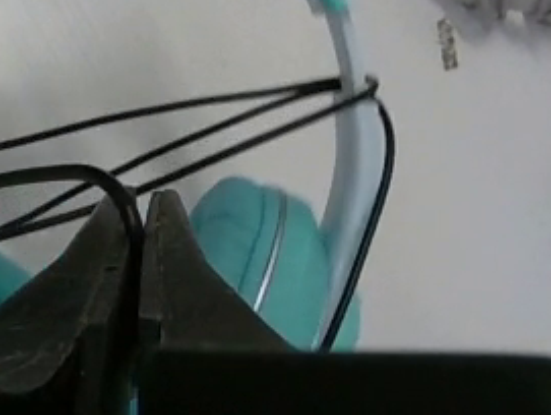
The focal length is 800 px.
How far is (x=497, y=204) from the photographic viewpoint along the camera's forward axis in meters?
0.469

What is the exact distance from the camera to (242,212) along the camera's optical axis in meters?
0.229

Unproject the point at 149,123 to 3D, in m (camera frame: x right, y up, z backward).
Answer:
(-0.064, 0.043, -0.402)

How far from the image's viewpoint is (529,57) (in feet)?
1.605

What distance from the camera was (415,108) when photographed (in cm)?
45.8

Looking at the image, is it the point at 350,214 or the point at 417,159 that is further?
the point at 417,159

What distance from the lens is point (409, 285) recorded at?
1.454ft

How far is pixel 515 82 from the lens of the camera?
48.4 centimetres

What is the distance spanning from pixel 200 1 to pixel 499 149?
0.627 feet

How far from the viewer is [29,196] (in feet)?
1.235

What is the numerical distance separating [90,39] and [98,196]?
8.1 cm

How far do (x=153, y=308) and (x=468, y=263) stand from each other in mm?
387

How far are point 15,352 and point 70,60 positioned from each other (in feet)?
1.109

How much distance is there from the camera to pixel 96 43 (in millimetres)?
396

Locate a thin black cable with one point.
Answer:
[11, 145]

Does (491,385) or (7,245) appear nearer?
(491,385)

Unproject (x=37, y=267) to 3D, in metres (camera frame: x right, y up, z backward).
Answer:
(-0.113, -0.029, -0.374)

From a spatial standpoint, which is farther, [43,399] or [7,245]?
[7,245]
